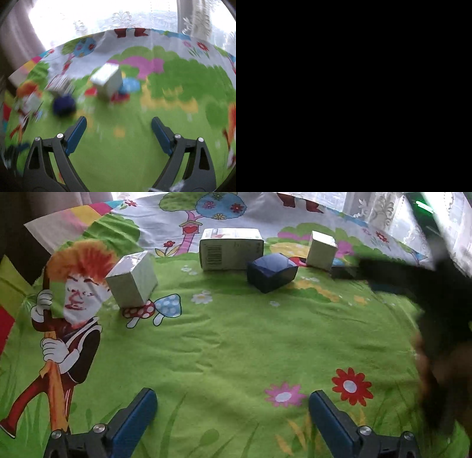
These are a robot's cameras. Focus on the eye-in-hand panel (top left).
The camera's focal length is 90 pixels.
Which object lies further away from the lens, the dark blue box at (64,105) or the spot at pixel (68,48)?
The spot at pixel (68,48)

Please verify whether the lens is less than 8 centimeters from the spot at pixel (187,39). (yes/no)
No

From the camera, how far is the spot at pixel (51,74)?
27.3 centimeters

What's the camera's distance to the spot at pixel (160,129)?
8.4 centimeters

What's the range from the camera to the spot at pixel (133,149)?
10.0 centimeters

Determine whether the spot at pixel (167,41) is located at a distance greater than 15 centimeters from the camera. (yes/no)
Yes

